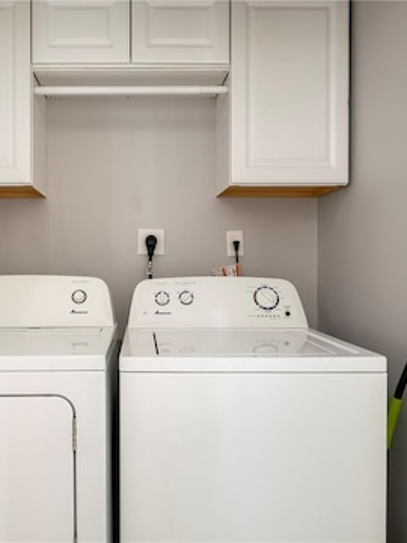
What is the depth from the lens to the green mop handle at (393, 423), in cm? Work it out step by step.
Edge pixels: (400, 398), (387, 449)
Real size across the line of sight: about 14.2 cm
Size in the image = sqrt((400 - 387)^2 + (449 - 398)^2) = 53 px
Focal length: about 500 px
Distance from the camera = focal length * real size / size in the image = 500 * 14.2 / 53 = 134.0 cm
